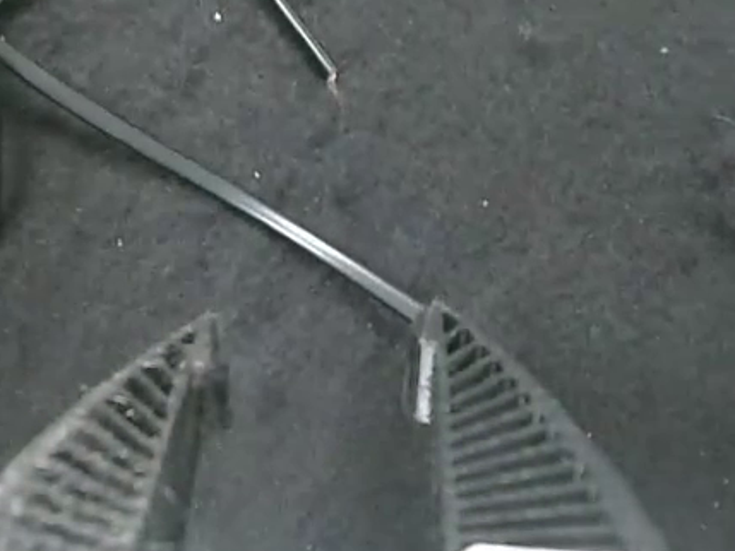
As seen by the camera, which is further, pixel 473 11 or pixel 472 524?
pixel 473 11

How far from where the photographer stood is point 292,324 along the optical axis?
0.596ft

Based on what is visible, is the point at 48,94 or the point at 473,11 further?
the point at 473,11

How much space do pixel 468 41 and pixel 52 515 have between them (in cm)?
16.3

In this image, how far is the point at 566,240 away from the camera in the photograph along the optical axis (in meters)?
0.200

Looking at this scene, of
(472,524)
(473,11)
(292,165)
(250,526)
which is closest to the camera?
(472,524)

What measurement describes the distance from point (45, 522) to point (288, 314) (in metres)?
0.100

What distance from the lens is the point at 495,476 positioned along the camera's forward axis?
9.9cm

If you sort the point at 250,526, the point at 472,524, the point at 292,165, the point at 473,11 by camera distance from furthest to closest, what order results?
the point at 473,11 → the point at 292,165 → the point at 250,526 → the point at 472,524

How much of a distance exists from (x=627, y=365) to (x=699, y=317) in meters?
0.023

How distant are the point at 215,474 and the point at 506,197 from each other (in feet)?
0.320

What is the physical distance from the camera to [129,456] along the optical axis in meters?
0.096

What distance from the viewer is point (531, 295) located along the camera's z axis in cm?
19.5

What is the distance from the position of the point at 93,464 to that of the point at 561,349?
127 millimetres

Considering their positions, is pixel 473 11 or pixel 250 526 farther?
pixel 473 11

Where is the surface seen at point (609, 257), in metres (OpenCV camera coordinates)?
(0.060, -0.005, 0.201)

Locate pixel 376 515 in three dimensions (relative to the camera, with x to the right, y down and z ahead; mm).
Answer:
(2, 53, 175)

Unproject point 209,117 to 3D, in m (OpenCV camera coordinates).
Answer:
(-0.039, -0.039, 0.189)

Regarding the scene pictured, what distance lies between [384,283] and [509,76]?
0.067 metres

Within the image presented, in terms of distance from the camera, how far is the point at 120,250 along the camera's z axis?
6.99 inches

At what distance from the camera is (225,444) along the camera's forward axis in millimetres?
172

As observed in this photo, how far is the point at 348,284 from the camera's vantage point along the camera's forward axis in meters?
0.186

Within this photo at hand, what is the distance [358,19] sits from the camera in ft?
0.668
